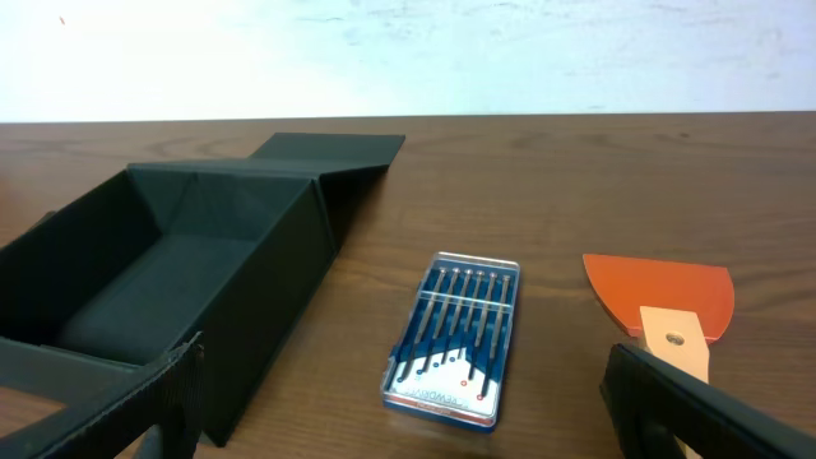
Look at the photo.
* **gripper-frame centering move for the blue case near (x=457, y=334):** right: 36 mm, then down: 117 mm
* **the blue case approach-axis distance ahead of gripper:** 161 mm
